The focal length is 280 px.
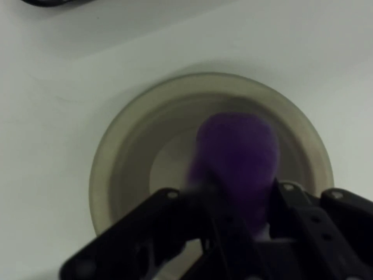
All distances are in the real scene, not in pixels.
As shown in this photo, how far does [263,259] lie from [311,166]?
161 millimetres

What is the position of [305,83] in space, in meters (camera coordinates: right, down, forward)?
(0.090, -0.043, 0.220)

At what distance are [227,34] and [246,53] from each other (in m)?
0.021

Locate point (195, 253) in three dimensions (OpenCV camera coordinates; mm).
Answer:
(7, 86, 217)

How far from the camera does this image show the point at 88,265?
0.083 metres

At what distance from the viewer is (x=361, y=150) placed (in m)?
0.221

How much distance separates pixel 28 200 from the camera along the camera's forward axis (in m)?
0.225

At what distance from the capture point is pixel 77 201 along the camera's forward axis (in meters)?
0.225

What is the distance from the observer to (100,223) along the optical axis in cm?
21.6

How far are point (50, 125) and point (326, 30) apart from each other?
224mm

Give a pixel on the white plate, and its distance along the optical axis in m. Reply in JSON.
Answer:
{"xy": [100, 174], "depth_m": 0.217}

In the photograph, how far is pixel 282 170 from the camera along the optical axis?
0.729 feet

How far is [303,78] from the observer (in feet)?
0.720

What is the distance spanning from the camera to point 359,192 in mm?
222

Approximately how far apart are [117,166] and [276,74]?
0.458 feet
